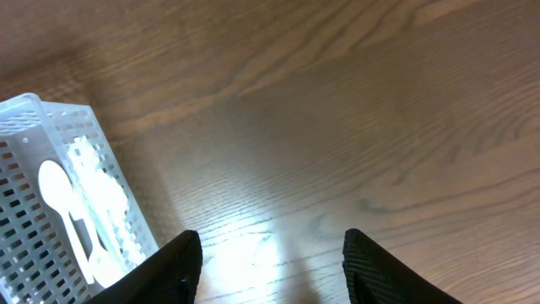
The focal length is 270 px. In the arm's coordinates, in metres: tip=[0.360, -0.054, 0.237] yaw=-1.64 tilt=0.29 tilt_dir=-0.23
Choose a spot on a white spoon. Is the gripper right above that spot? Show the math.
White spoon: pixel (53, 181)
Spot straight below the gripper: (258, 149)
Offset right in the image ≈ -0.254 m
Offset up in the image ≈ -0.039 m
Image right, in the arm's axes = (cos(yaw), sin(yaw)) = (cos(-1.64), sin(-1.64)) = (-0.069, -0.998)
Image up, in the arm's axes = (-sin(yaw), cos(yaw)) = (0.998, -0.069)
Move = offset right × image right + offset up × image up = -0.254 × (-0.069, -0.998) + (-0.039) × (0.998, -0.069) = (-0.021, 0.256) m
Goal = tip + move = (0.360, -0.054) + (-0.021, 0.256) = (0.339, 0.202) m
Distance to move = √((-0.021)² + 0.256²) = 0.257 m
Lined up (within 0.02 m)? 0.257 ≥ 0.02, so no
